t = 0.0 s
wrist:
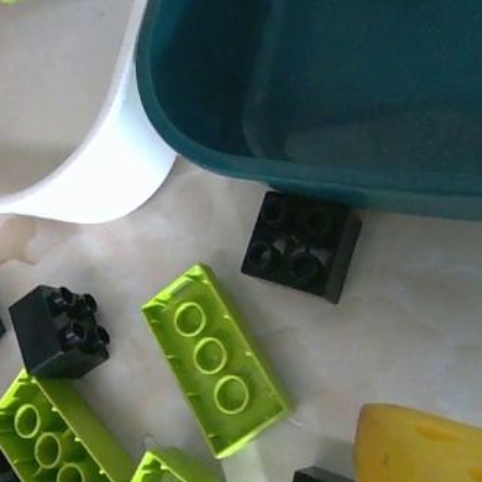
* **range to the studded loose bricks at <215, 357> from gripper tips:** 120 mm
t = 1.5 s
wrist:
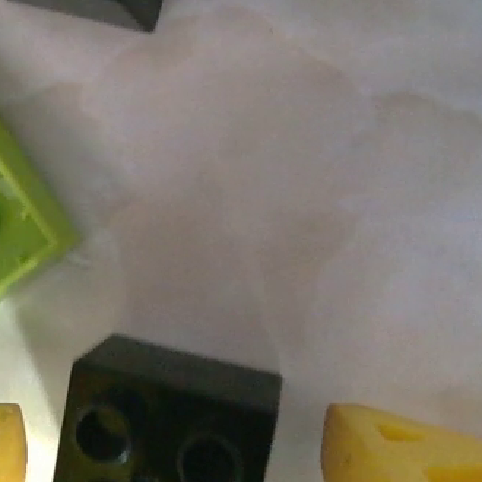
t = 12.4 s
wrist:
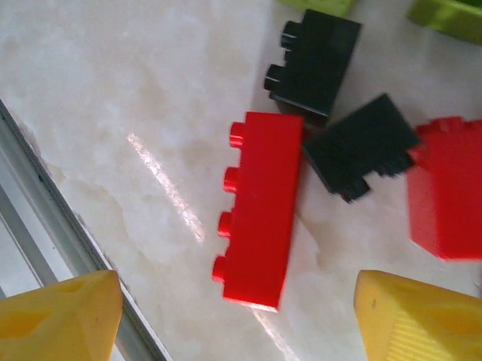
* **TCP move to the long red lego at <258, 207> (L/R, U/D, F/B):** 7 mm to the right; 9 mm up; 25 mm forward
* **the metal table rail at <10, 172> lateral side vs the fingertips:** Left
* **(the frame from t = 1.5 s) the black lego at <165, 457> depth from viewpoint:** 83 mm
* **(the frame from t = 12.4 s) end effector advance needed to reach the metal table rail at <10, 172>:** 82 mm
